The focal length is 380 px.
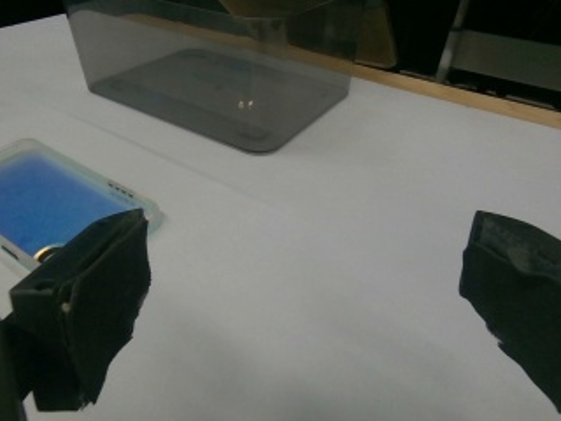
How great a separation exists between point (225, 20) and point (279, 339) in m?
0.196

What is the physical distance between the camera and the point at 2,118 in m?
0.325

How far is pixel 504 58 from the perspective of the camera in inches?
57.64

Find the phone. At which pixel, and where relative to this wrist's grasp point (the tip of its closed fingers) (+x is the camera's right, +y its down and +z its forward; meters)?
[27, 197], offset (-0.170, -0.015, 0.129)

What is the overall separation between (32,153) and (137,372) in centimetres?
21.0

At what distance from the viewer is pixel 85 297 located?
6.3cm

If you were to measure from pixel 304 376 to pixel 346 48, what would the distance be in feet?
0.914

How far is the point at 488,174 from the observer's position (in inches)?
11.45

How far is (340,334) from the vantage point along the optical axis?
0.592ft

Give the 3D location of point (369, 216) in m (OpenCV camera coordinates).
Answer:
(0.056, 0.004, 0.246)

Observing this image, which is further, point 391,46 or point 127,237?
point 391,46

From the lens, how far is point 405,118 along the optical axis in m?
0.356

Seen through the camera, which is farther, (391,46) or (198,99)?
(391,46)

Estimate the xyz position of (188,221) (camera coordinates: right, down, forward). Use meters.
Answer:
(-0.057, 0.007, 0.234)

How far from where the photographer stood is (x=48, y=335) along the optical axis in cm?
5.9

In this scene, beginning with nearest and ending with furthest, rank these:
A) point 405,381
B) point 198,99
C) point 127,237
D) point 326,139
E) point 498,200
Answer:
point 127,237
point 405,381
point 498,200
point 198,99
point 326,139

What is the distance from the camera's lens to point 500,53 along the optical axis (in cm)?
146.1

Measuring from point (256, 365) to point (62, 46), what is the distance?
49.4cm
